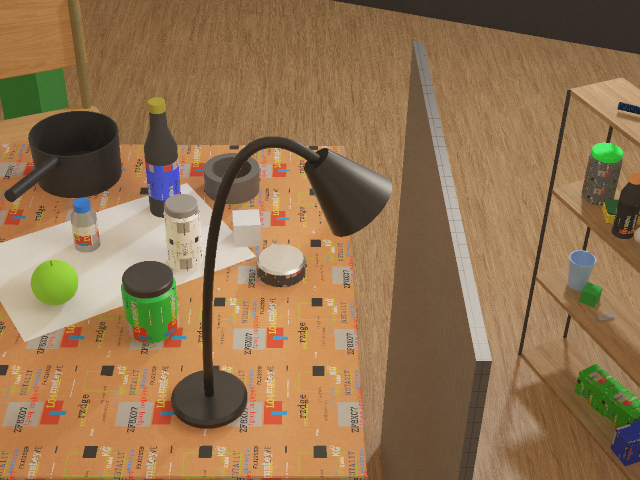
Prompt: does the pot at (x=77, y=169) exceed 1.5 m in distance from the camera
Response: Yes

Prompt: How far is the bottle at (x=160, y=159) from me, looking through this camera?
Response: 1.83 m

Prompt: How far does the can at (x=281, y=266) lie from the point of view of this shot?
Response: 1.74 m

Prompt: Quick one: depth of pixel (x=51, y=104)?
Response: 3.53 m

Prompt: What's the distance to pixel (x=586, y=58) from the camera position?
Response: 4.48 m

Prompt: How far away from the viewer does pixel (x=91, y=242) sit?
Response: 1.81 m

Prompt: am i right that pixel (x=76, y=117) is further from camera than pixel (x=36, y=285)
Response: Yes

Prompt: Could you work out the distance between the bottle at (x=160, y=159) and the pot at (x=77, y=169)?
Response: 0.19 m

